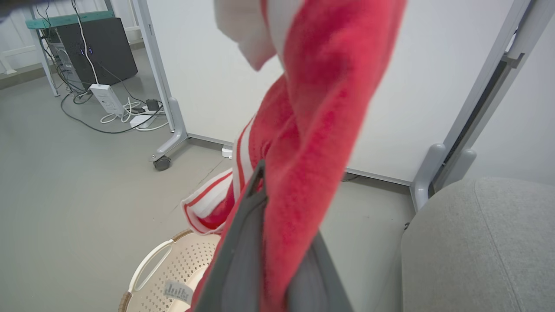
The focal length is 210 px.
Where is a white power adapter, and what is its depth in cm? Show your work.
Position in the image: (102, 91)
Edges: (97, 84), (121, 116)
Apparent span = √((121 − 97)² + (116 − 84)²) = 40 px
Actual span ≈ 21.6 cm
Depth = focal length × actual span ÷ apparent span = 210 × 21.6 ÷ 40 = 113.4 cm
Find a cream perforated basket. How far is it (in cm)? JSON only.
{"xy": [189, 248], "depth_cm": 48.3}
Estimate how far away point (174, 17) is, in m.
0.65
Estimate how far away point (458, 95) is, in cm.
51.3
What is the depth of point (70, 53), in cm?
132.5
